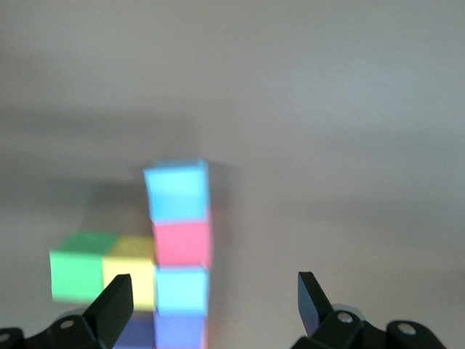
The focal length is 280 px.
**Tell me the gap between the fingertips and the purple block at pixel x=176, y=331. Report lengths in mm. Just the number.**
234

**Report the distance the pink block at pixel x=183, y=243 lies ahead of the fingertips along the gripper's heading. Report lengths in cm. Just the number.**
15.6

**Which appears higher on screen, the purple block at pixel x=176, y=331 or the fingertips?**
the fingertips

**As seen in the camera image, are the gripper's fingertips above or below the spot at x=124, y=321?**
above

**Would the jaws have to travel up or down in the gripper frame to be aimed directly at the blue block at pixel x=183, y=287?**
down

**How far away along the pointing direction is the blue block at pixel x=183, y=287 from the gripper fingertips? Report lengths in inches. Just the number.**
6.3

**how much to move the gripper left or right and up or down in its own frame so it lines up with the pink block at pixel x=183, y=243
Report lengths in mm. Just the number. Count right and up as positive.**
[-46, -37]

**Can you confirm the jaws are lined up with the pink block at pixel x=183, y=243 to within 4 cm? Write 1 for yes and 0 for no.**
0

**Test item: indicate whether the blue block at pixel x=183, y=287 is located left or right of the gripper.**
left

